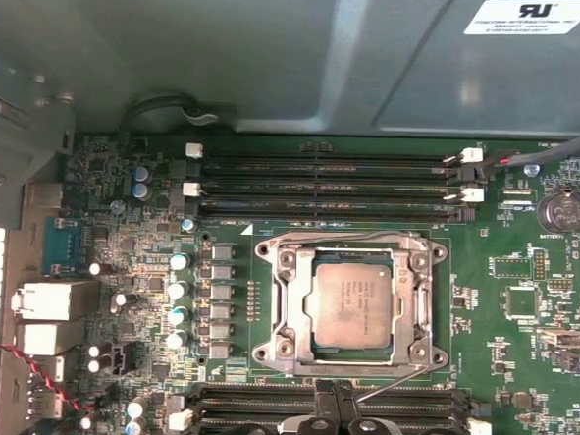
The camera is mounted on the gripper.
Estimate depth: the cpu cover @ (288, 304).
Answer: roughly 0.203 metres
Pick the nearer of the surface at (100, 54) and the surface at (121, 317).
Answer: the surface at (100, 54)
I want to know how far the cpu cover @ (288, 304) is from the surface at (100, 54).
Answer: roughly 0.139 metres
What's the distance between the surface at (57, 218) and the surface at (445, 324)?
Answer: roughly 0.215 metres
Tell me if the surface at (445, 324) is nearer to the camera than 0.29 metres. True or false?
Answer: true
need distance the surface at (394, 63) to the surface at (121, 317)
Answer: roughly 0.182 metres
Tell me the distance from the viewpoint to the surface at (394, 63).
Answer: roughly 0.138 metres
